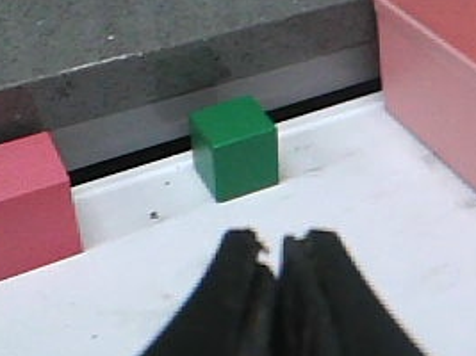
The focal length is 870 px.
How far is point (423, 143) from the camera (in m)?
0.654
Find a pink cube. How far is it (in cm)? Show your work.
Location: (16, 187)
Opposite edges: (3, 144), (40, 265)
Size in the image = √((40 − 3)² + (265 − 144)²) = 127 px
Real size ≈ 8.1 cm
Distance = focal length × real size / size in the image = 870 × 8.1 / 127 = 55.5 cm
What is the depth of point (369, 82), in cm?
72.4
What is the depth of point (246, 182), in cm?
60.8
